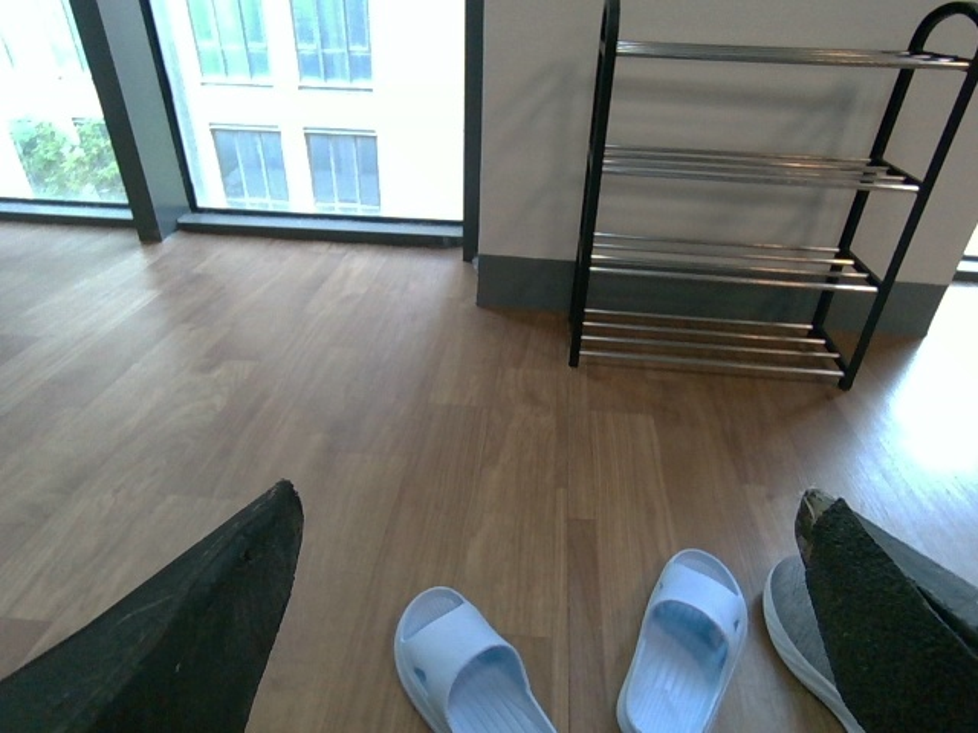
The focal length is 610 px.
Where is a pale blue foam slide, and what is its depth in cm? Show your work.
Pixel: (463, 675)
Endpoints: (412, 700), (514, 649)
Span in pixels = √((514 - 412)² + (700 - 649)²) = 114 px
Real span ≈ 10.8 cm
Depth = focal length · real span / span in pixels = 610 · 10.8 / 114 = 57.8 cm
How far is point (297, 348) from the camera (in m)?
1.156
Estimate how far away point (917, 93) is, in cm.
98.1
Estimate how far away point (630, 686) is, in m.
0.589
